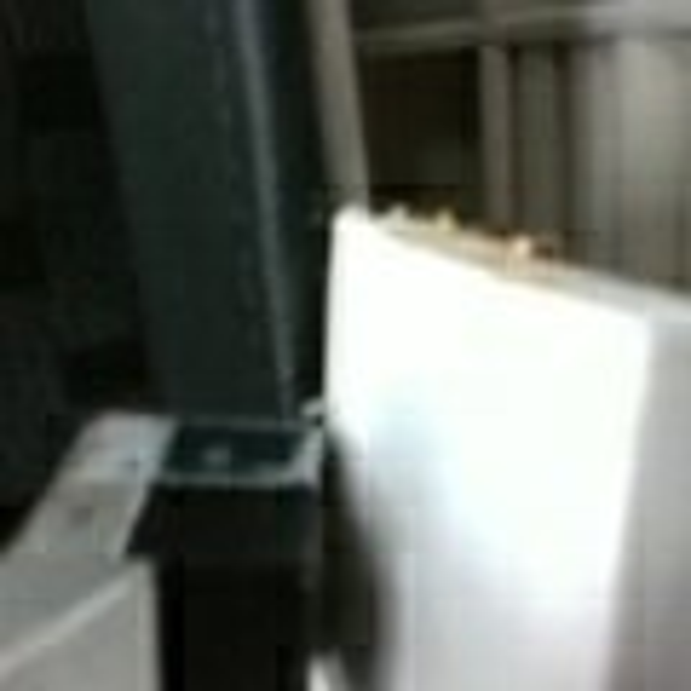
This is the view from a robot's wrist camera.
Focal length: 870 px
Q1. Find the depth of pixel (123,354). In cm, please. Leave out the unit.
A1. 35.4

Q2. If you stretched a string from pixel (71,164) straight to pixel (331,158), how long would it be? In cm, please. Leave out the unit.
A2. 18.3

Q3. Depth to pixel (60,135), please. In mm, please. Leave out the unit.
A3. 327

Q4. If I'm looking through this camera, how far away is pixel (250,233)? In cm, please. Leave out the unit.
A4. 21.5

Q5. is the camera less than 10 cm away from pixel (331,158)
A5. no

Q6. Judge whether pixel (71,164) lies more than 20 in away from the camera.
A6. no

